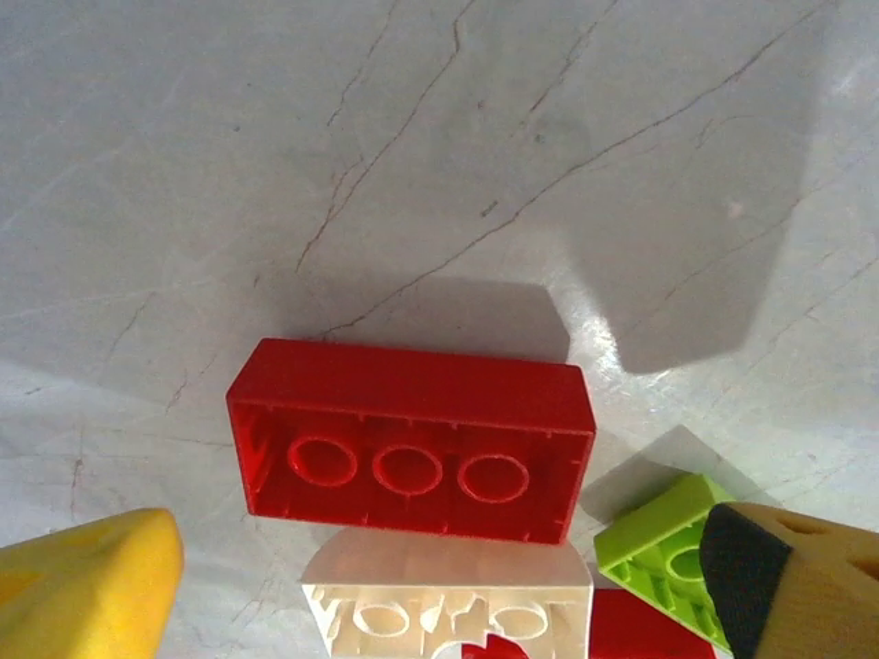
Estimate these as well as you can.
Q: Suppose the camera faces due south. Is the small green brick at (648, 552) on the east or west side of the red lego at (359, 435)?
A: west
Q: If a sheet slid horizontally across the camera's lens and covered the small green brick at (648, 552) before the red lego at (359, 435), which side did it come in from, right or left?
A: right
